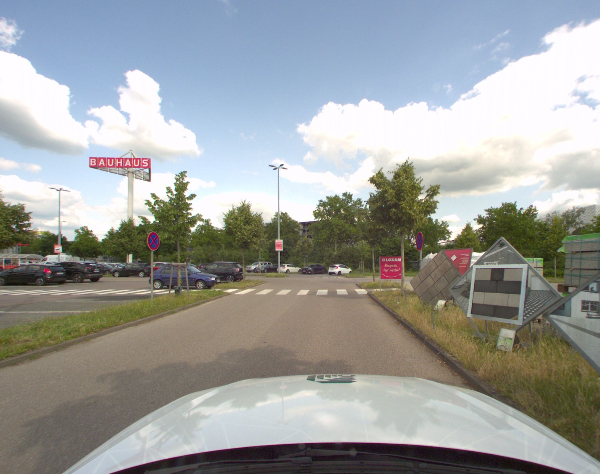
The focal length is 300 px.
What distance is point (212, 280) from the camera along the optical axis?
17.3m

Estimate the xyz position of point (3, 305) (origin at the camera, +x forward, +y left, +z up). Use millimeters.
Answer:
(11464, 10492, -2454)

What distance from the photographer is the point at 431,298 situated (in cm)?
730

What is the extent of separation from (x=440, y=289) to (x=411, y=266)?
38800 millimetres

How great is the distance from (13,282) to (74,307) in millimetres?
15487

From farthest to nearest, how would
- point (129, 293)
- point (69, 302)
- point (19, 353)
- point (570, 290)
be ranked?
point (129, 293), point (69, 302), point (19, 353), point (570, 290)

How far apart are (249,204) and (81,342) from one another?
50.6 feet

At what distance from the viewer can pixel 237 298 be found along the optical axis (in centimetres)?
1254

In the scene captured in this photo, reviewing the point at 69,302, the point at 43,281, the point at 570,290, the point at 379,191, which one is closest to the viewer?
the point at 570,290

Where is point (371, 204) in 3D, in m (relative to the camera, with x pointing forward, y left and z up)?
(11.84, -2.92, 1.25)

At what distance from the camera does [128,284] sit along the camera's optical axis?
2222 centimetres

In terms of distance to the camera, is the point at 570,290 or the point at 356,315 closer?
the point at 570,290

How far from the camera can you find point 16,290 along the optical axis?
1798 centimetres

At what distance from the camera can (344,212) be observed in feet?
188

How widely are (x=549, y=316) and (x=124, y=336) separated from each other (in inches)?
284

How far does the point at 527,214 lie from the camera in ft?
131

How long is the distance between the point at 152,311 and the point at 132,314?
0.77 metres

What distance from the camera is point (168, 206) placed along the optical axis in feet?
35.6

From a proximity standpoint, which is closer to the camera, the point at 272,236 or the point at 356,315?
the point at 356,315

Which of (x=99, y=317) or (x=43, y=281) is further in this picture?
(x=43, y=281)

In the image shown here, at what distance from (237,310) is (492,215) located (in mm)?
42897

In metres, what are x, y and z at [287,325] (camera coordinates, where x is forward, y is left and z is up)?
(7.13, 0.28, -2.11)

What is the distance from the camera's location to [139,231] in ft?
133
